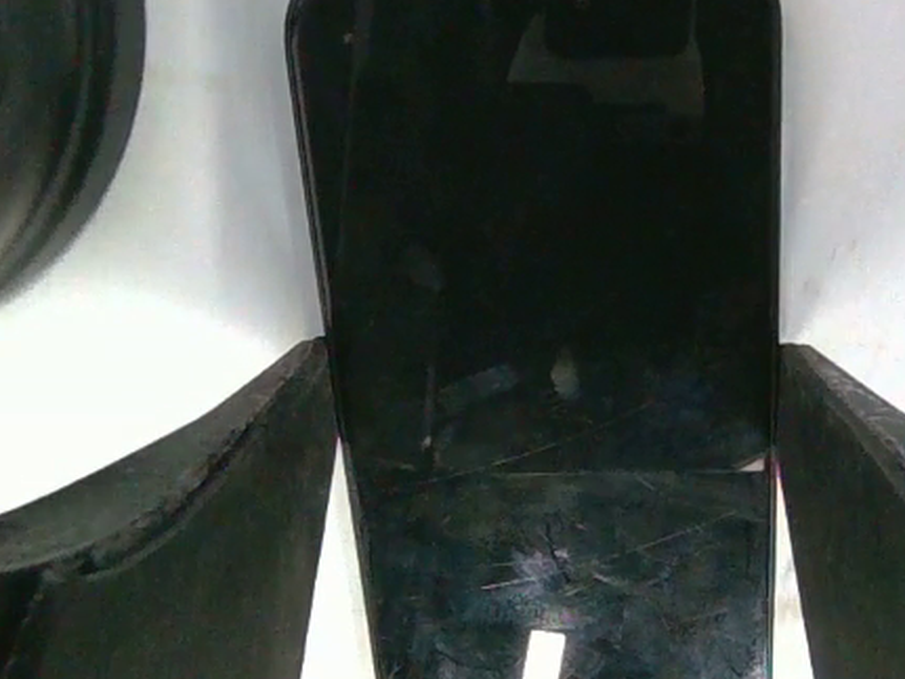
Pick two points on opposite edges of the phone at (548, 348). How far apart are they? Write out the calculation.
True span ≈ 7.2 cm
Edges: (330, 348), (777, 348)
Span in pixels = 777 - 330 = 447 px
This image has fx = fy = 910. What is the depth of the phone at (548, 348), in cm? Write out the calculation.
Depth = focal length · true span / span in pixels = 910 · 7.2 / 447 = 14.7 cm
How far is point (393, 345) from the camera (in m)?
0.14
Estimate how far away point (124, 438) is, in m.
0.15
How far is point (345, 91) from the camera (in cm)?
13.2
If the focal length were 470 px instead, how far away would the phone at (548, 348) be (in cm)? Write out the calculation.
Depth = focal length · true span / span in pixels = 470 · 7.2 / 447 = 7.6 cm
